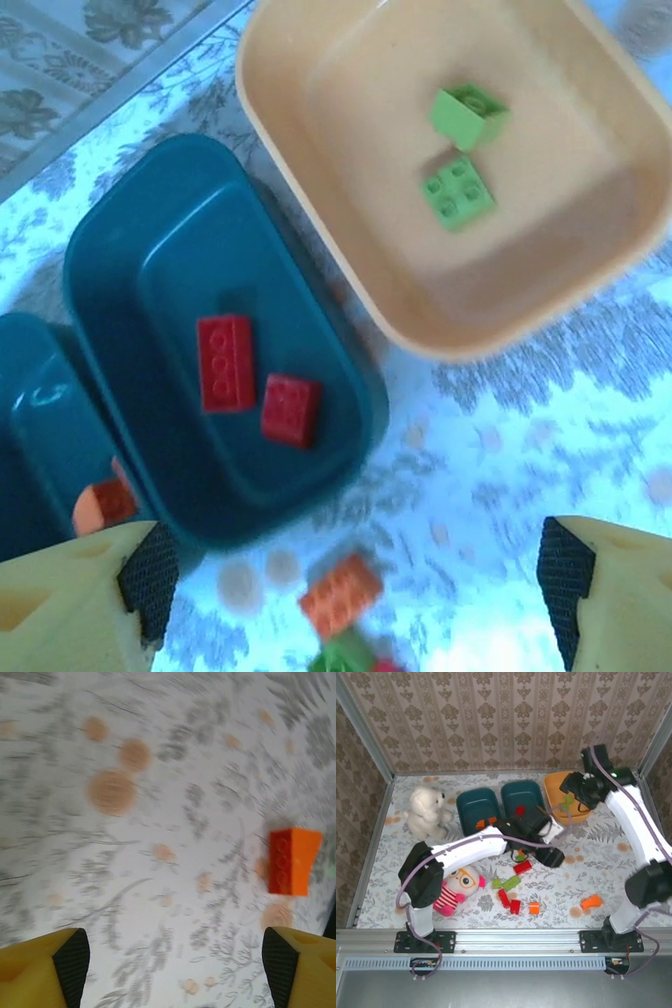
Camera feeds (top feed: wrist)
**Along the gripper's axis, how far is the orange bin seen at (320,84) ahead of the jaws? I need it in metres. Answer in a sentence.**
The approach depth from the fingertips to the orange bin seen at (320,84) is about 0.330 m.

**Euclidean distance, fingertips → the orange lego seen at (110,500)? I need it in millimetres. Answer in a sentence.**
From the end effector fingertips to the orange lego seen at (110,500) it is 389 mm.

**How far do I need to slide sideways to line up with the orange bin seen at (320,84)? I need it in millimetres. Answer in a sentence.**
Laterally, the orange bin seen at (320,84) lies away from the gripper tips by 20 mm left.

